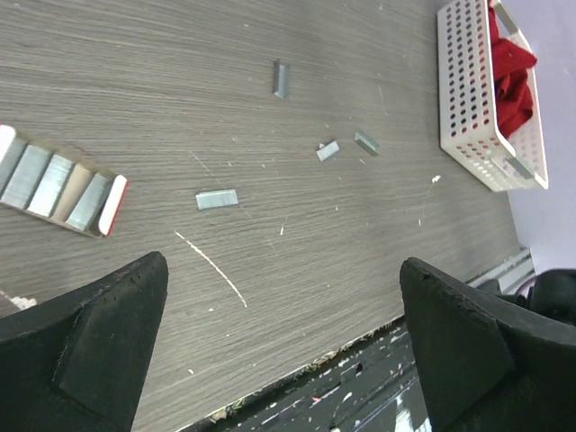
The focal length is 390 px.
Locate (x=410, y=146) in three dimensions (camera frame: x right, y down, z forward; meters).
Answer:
(0.160, -0.091, 0.508)

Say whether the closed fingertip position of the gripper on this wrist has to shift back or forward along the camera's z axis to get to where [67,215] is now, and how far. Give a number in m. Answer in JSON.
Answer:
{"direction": "forward", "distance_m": 0.073}

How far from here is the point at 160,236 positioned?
259 mm

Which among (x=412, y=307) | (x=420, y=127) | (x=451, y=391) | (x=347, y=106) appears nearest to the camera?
(x=451, y=391)

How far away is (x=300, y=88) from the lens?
38.2 centimetres

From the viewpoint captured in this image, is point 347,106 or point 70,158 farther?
point 347,106

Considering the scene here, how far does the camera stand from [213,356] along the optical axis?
0.270m

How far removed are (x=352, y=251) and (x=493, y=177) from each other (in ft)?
1.198

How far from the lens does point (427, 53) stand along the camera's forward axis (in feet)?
1.955

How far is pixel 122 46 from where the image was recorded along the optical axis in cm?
26.5

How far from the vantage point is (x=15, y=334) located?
72 mm

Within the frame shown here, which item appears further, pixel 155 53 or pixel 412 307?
pixel 155 53

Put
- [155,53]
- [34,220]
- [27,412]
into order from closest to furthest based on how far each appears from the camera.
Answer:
[27,412]
[34,220]
[155,53]

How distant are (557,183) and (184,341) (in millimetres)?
721

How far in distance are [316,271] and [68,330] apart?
27.9cm

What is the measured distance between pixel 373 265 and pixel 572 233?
19.98 inches

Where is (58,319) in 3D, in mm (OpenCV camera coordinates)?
(-49, 22, 83)

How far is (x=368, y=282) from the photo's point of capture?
0.398 m

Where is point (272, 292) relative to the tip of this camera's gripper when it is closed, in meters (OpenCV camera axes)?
(-0.010, 0.043, 0.164)

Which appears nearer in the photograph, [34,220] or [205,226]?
[34,220]

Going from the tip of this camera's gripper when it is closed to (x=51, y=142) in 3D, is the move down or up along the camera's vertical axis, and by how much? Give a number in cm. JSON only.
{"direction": "up", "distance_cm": 6.2}

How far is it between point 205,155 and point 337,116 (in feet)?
0.573

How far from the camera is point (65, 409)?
81 millimetres

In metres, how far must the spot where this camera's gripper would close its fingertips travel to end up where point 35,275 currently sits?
0.147

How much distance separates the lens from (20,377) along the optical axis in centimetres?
6.7

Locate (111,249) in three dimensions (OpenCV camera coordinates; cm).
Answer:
(-10.8, 2.1, 23.7)

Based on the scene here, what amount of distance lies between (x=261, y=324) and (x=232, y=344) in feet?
0.097
